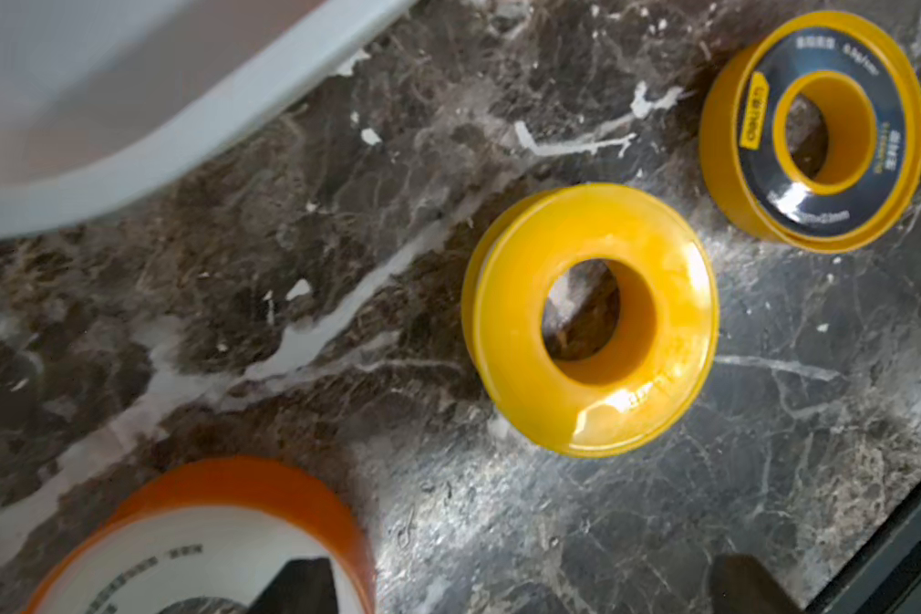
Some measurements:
Operator: Does reaching the plain yellow plastic tape spool at (601,404) mean moving the hand left or right?
(1) left (2) right
Robot: (2) right
Operator: What's the camera's distance to the plain yellow plastic tape spool at (601,404)?
(1) 30 centimeters (2) 14 centimeters
Robot: (2) 14 centimeters
